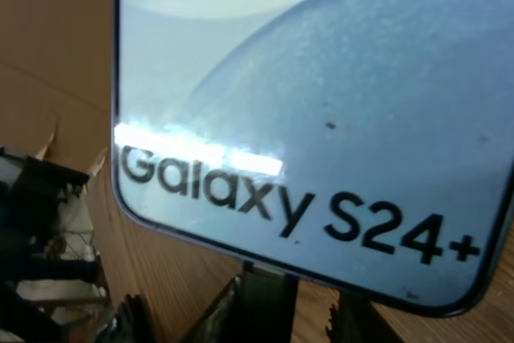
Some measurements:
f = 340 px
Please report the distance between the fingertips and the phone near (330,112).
About 6.1 centimeters.
